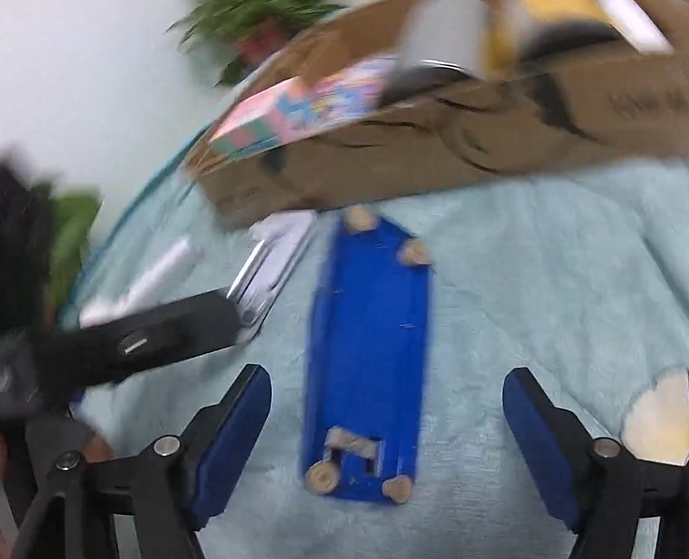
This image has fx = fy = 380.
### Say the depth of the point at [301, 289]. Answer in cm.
I'd say 26.4 cm.

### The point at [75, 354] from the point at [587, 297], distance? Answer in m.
Close to 0.199 m.

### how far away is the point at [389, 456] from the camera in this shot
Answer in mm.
It's about 137 mm away.

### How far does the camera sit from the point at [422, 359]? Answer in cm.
I'd estimate 16.2 cm.

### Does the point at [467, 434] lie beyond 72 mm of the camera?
Yes.

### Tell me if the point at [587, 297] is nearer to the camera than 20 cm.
Yes.

